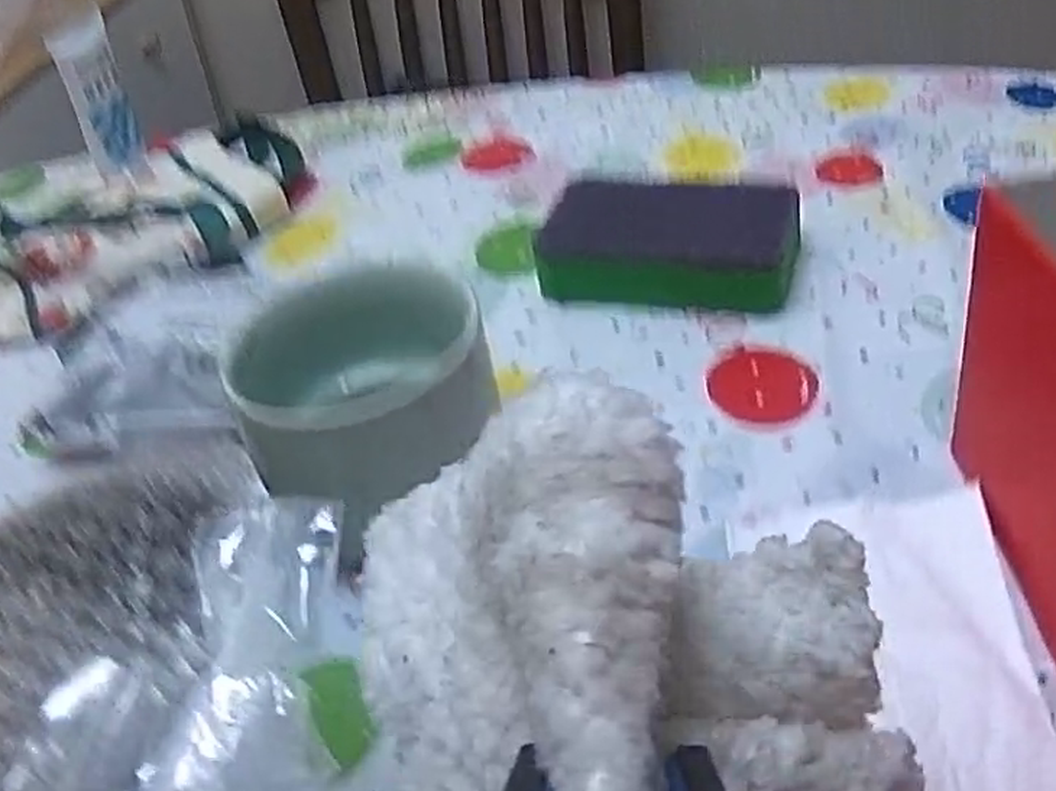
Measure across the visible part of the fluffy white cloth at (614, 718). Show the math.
True size ≈ 8.1 cm
Opposite edges: (391, 756), (874, 675)
Size in the image = sqrt((874 - 391)^2 + (756 - 675)^2) = 490 px
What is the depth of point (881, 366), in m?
0.39
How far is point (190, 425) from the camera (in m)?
0.40
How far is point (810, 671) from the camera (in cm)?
16.7
